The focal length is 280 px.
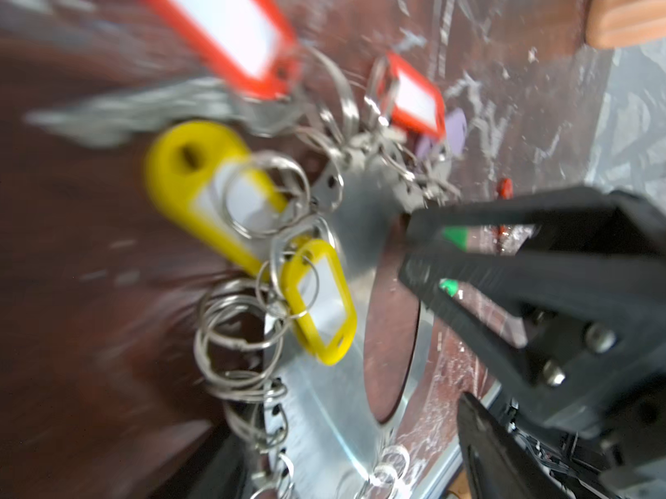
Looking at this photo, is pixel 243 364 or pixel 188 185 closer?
pixel 188 185

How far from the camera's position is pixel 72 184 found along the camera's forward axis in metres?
0.060

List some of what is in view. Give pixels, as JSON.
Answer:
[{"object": "band", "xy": [326, 415]}]

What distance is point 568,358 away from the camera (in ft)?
0.289

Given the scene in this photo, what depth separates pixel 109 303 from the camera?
68mm

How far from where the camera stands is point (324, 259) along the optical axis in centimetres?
9.3

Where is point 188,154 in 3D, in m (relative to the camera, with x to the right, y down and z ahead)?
(-0.034, -0.021, 0.070)

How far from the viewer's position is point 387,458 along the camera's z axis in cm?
17.6

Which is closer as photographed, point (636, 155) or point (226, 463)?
point (226, 463)

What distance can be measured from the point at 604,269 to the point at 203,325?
119mm

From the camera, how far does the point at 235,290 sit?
8.7 cm

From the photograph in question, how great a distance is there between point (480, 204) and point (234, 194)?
98 mm

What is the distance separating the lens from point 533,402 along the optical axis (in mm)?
99

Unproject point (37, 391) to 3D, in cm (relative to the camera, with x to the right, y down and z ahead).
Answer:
(-6.1, 2.7, 6.4)

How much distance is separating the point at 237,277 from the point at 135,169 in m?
0.035

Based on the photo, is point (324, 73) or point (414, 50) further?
point (414, 50)

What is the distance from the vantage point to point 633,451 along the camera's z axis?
0.083 meters

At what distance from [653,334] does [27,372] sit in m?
0.149
